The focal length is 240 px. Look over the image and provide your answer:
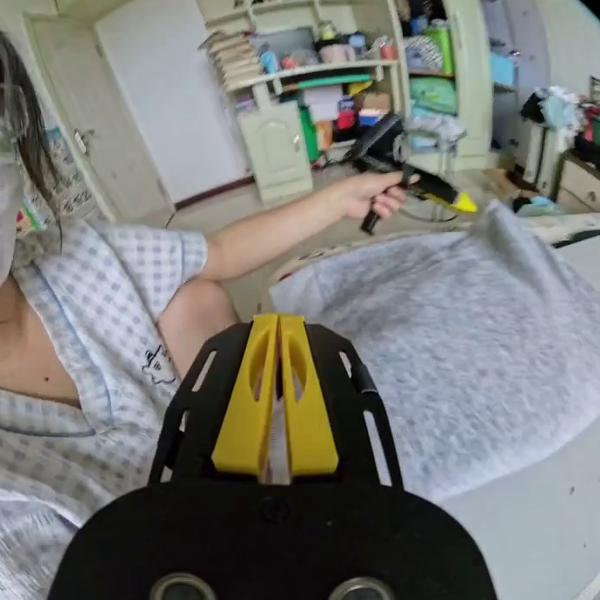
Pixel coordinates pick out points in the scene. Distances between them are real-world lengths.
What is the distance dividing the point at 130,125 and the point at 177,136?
53.7cm

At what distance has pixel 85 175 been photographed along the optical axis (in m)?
1.107

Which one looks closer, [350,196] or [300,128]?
[350,196]

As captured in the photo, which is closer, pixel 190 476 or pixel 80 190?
pixel 190 476

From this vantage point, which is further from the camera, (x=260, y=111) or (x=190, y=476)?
(x=260, y=111)

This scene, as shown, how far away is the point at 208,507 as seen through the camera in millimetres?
39

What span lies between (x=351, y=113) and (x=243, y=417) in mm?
2559

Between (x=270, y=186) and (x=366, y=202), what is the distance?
186.9 cm

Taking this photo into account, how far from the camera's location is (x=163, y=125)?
1900 millimetres

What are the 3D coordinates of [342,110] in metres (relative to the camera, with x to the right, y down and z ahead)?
(0.409, -1.718, 1.874)

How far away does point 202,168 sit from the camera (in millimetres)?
2330

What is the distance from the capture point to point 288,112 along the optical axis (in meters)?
1.609

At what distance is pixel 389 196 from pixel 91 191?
181.9 cm

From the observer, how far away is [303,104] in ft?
5.892

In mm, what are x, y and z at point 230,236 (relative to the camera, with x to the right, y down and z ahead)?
(-111, -104, 385)

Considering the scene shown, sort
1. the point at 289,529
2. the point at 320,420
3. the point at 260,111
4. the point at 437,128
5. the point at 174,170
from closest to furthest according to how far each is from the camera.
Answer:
the point at 289,529 → the point at 320,420 → the point at 437,128 → the point at 260,111 → the point at 174,170

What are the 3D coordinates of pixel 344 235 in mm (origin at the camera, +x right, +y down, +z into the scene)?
(272, -393, 1460)

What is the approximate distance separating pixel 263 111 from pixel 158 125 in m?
1.207

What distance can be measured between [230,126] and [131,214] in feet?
4.302

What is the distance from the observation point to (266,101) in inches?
60.25

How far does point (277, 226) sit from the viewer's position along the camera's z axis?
15.03 inches

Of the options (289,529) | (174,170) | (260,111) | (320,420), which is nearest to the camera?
(289,529)

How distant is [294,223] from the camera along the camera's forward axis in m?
0.382
